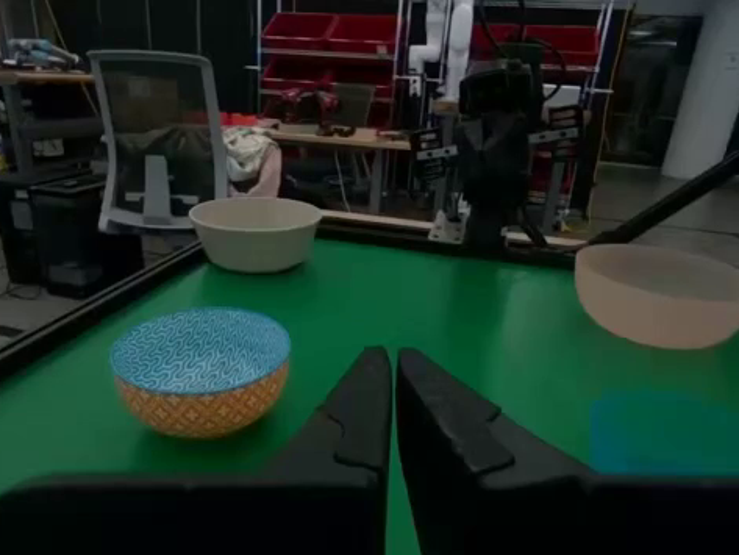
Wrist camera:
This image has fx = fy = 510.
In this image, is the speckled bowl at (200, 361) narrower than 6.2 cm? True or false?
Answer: false
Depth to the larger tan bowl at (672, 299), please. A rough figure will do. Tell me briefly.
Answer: It's 48 cm away.
